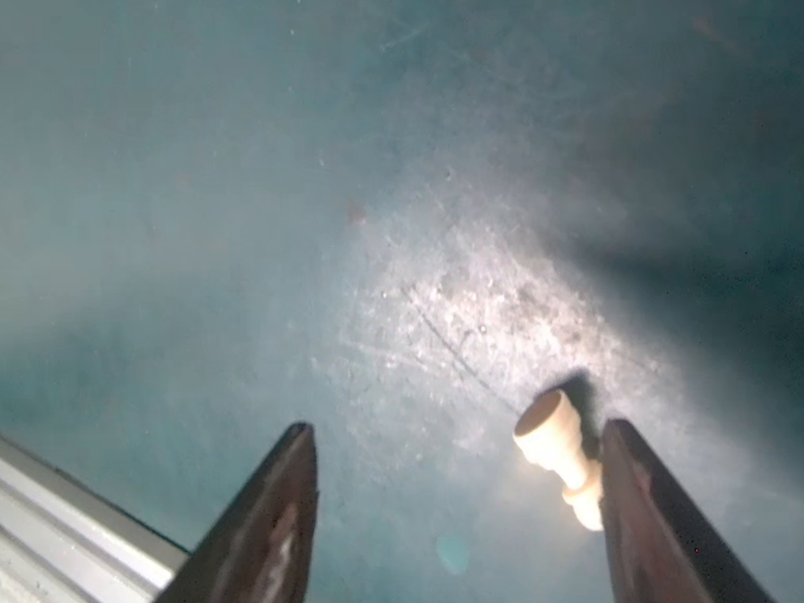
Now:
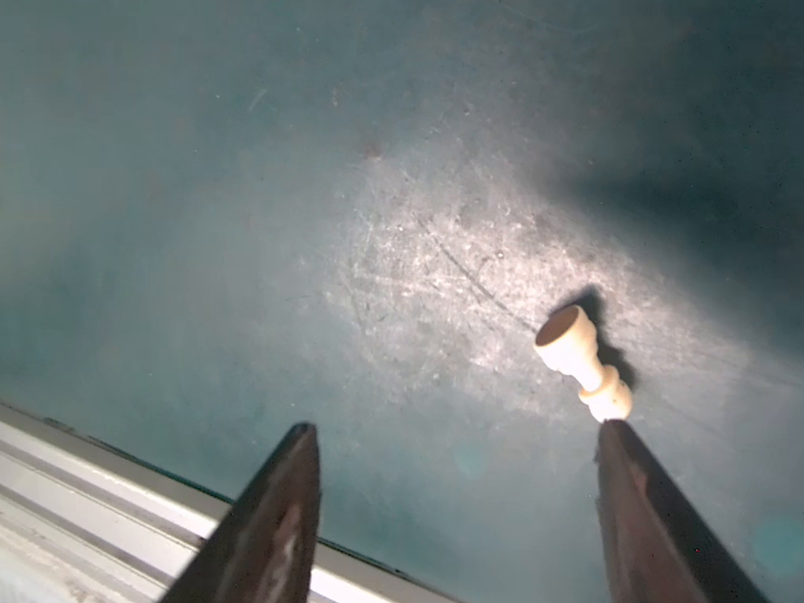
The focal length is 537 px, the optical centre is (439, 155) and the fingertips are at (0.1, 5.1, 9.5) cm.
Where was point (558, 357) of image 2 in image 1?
[538, 449]
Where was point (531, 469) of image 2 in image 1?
[516, 568]
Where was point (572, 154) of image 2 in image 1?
[555, 225]
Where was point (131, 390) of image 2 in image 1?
[131, 445]
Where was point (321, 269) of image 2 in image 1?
[308, 334]
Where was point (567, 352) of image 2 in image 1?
[548, 443]
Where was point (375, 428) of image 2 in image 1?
[357, 507]
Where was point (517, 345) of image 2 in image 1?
[500, 429]
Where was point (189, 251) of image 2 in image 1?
[187, 308]
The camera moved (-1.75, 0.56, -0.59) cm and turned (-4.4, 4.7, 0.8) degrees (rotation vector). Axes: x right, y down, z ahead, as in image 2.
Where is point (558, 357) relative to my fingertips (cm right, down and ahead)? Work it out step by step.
In image 1: (538, 449)
Lens distortion: small
Without the rotation = (538, 449) rotated by (4.4, -4.7, -0.8) degrees = (494, 393)
Disparity in x = 494 - 558 = -64 px
Pixels from centre = 494 - 439 = 55 px
Depth = (focal length · move right - pixels from centre · move ahead) / disparity = (537 · (-1.75) - 55 · (-0.59)) / (-64) = (-939.75 - (-32.45)) / (-64) = -907.3 / (-64) = 14.2 cm
Right of the camera ≈ 3.2 cm
Down from the camera ≈ 5.0 cm
Offset = (right, down, depth) - fingertips = (3.2, 5.0, 14.2) - (0.1, 5.1, 9.5) = (3.1, -0.1, 4.7) cm
Would closing now pinch that exact spot? no
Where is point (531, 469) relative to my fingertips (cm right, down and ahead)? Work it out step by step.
In image 1: (516, 568)
Lens distortion: small
Without the rotation = (516, 568) rotated by (4.4, -4.7, -0.8) degrees = (474, 502)
Disparity in x = 474 - 531 = -57 px
Pixels from centre = 474 - 439 = 35 px
Depth = (focal length · move right - pixels from centre · move ahead) / disparity = (537 · (-1.75) - 35 · (-0.59)) / (-57) = (-939.75 - (-20.65)) / (-57) = -919.1 / (-57) = 16.1 cm
Right of the camera ≈ 2.8 cm
Down from the camera ≈ 8.8 cm
Offset = (right, down, depth) - fingertips = (2.8, 8.8, 16.1) - (0.1, 5.1, 9.5) = (2.7, 3.7, 6.6) cm
Would closing now pinch that exact spot? no
